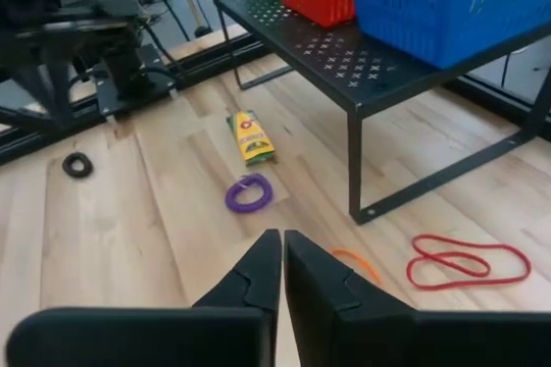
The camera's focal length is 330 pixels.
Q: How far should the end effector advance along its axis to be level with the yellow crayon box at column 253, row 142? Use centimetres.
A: 29.6 centimetres
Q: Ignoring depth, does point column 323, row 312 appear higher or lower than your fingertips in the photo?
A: lower
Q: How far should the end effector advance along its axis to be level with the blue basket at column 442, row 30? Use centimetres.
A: 11.8 centimetres
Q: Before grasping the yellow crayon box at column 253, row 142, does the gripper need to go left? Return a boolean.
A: true
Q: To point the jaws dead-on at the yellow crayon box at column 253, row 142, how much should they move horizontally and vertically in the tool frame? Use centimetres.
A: left 1.2 centimetres; down 3.6 centimetres
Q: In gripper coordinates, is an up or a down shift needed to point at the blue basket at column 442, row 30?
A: up
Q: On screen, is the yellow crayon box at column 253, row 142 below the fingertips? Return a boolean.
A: false
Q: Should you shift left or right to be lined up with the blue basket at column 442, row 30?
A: right
